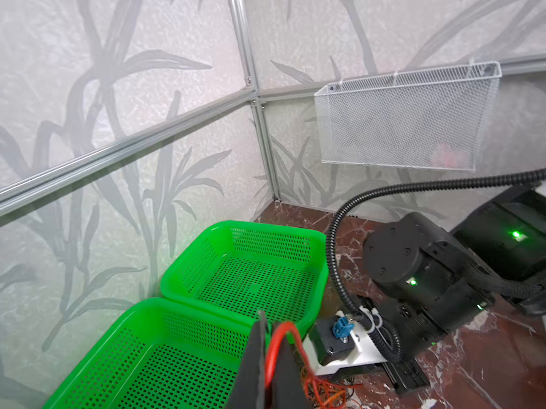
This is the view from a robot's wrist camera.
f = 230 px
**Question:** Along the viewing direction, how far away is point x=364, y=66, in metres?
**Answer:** 0.589 m

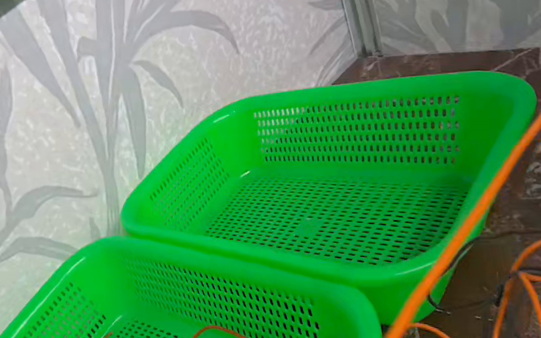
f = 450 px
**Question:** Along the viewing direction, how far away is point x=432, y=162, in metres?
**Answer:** 0.556 m

